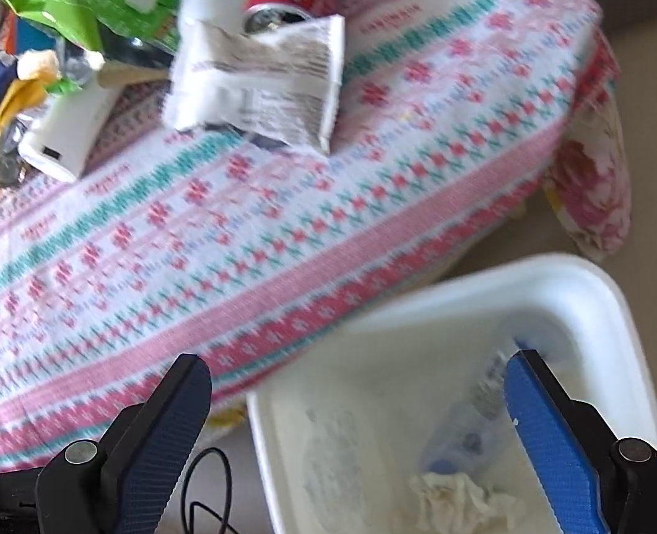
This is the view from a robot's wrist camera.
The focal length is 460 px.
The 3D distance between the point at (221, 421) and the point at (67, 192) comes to 19.6 cm.
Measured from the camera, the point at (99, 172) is 29.0 cm away.
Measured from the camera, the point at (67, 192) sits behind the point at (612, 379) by 5.7 cm.
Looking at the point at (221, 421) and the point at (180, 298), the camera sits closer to the point at (180, 298).
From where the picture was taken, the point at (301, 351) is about 26.1 cm away.
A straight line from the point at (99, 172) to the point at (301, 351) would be 18.5 cm long.
